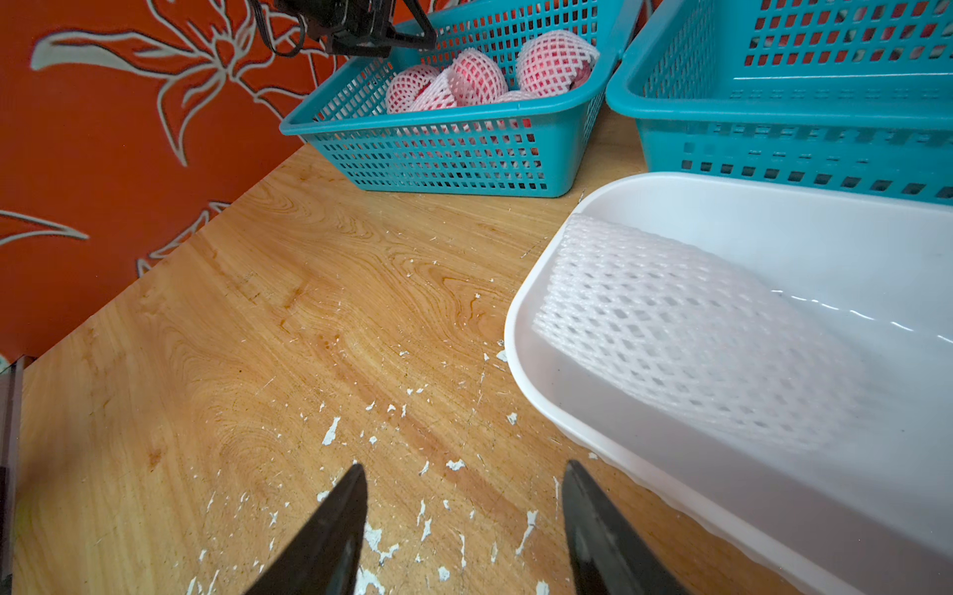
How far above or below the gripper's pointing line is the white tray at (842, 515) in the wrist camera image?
down: 6.0 centimeters

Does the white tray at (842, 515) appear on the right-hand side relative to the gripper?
yes

